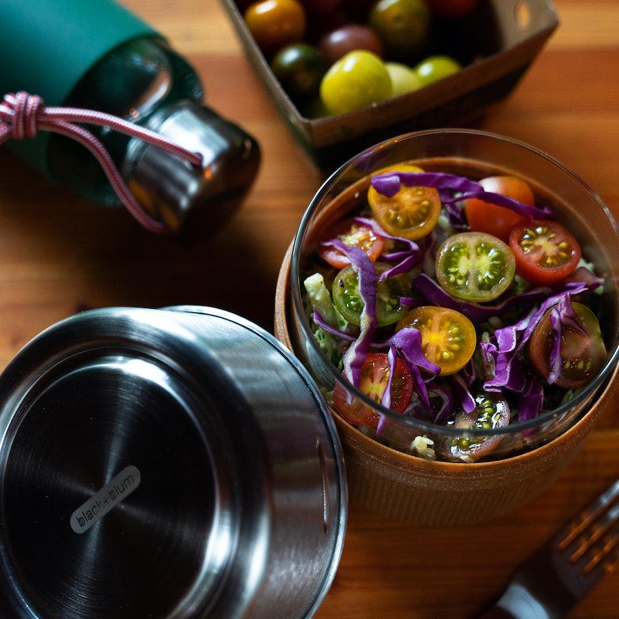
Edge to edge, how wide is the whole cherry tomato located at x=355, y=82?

About 3.0 centimetres.

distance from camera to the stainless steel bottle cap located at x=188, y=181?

About 49.5 centimetres.

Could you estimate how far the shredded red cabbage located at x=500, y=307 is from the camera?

About 43.9 centimetres.

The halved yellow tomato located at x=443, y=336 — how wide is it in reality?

About 2.8 centimetres.

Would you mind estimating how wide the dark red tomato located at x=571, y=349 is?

About 3.0 centimetres.

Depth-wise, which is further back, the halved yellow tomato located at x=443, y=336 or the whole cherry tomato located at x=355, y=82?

The whole cherry tomato.

